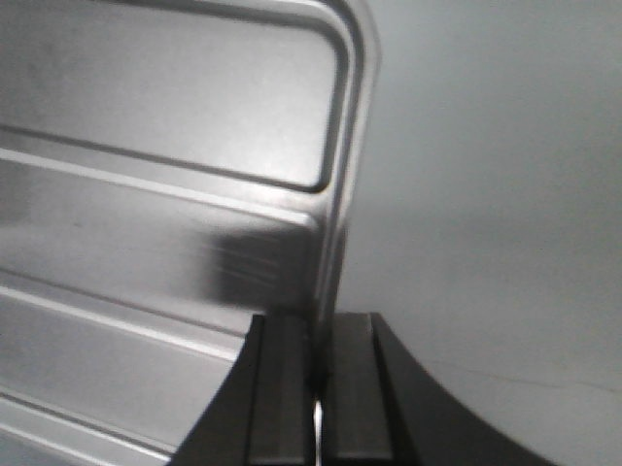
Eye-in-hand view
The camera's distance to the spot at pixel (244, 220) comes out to 13 centimetres.
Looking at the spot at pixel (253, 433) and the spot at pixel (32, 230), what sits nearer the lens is the spot at pixel (253, 433).
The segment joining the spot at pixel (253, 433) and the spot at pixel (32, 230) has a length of 10 centimetres.
